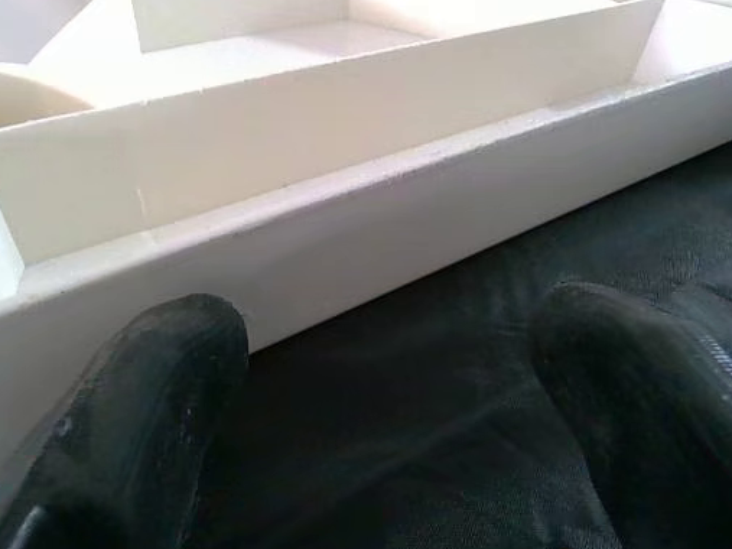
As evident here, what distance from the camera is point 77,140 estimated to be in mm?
124

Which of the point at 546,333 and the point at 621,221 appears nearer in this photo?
the point at 546,333

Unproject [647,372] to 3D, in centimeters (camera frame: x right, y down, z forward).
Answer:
(3.3, 1.2, 7.0)

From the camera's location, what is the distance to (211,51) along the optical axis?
0.844 ft

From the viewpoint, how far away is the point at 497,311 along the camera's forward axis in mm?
145

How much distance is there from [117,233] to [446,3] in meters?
0.200

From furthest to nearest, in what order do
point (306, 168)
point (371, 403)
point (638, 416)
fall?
point (306, 168) > point (371, 403) > point (638, 416)

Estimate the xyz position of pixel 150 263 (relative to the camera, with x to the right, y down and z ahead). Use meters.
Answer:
(-0.033, -0.002, 0.089)

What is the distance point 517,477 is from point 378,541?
0.030 m

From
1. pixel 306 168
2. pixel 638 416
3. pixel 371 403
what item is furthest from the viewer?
pixel 306 168

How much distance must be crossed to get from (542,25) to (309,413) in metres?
0.163

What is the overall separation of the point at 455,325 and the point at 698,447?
79mm

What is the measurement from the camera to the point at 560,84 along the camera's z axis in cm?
23.4

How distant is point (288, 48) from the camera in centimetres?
26.7

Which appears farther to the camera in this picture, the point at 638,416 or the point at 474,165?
the point at 474,165

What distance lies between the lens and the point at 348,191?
0.380 feet

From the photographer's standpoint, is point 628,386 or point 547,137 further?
point 547,137

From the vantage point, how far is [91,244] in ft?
0.474

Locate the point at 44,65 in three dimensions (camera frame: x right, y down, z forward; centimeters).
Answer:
(-7.7, -5.0, 14.0)

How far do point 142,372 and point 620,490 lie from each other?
60 millimetres

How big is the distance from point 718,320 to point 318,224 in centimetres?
10.7

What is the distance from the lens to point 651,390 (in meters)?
0.069

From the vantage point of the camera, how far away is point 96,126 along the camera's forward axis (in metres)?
0.125
